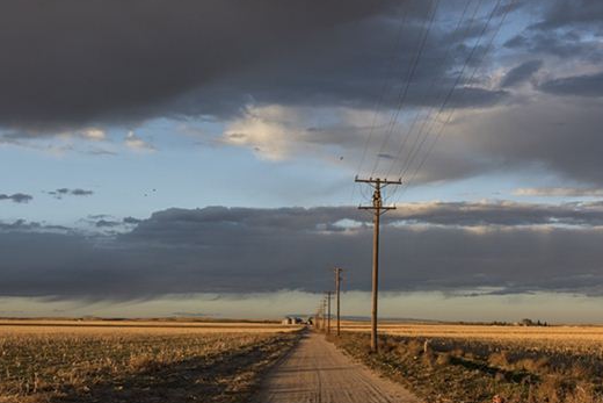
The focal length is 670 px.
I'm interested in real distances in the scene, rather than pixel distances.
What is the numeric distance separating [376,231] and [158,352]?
54.1 ft

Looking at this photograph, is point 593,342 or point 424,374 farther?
point 593,342

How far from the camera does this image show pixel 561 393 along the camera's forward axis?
16381 millimetres

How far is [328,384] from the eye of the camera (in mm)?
22778

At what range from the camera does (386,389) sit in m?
21.1

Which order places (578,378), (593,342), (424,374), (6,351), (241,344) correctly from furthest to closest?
(593,342), (241,344), (6,351), (424,374), (578,378)

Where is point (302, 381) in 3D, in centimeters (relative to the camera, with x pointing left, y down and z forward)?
(-2, 654, 2431)

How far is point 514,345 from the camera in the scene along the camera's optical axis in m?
63.9

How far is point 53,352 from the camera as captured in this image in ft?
145

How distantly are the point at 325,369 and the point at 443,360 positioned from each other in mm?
5330

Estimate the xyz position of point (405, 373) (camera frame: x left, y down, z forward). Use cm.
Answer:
(-418, 692, 2699)

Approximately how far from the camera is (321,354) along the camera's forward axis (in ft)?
143

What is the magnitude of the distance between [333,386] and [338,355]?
20416 millimetres

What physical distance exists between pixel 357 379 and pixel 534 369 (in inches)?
278

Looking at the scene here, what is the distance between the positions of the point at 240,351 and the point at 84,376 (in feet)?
78.4

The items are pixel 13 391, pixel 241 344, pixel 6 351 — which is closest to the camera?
pixel 13 391

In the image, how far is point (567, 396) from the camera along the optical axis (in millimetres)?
14446

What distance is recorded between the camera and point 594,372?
2619 cm

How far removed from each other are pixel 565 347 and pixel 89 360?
43.4 metres

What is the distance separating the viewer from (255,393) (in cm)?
2040

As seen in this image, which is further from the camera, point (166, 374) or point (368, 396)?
point (166, 374)

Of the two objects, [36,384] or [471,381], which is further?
[471,381]

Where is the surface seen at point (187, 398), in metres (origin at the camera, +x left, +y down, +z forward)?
(3.16, 5.46, 18.45)
